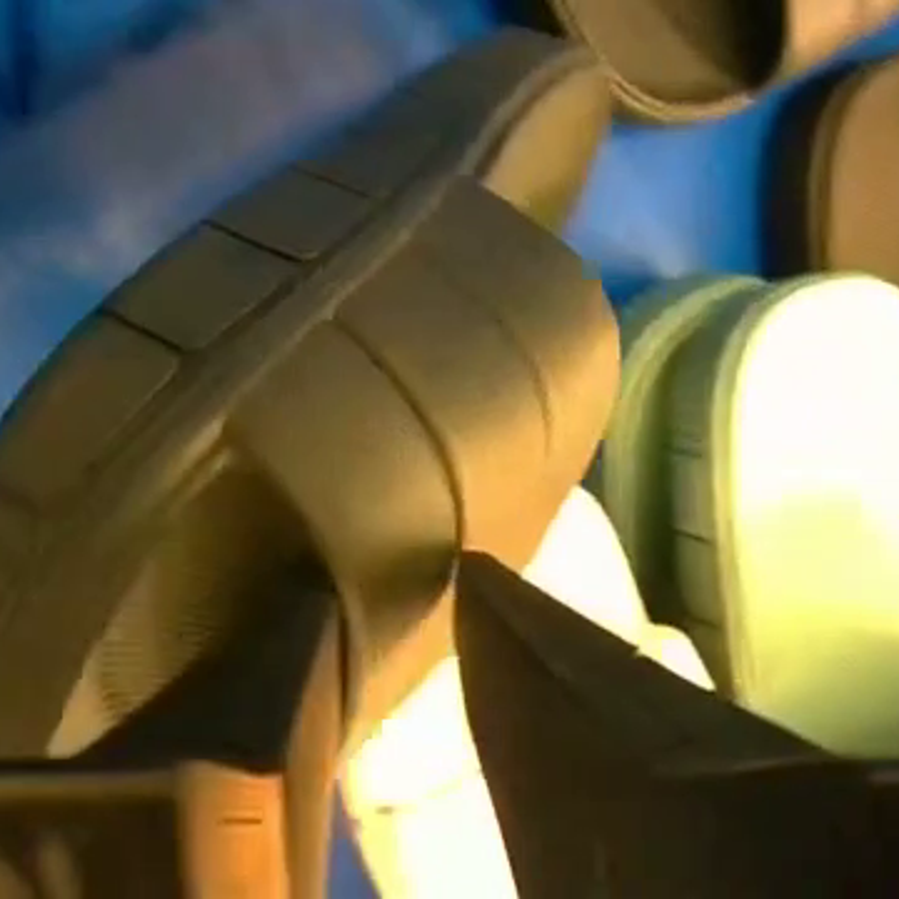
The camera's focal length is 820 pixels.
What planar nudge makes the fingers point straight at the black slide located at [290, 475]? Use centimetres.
Left: 2 centimetres, up: 2 centimetres
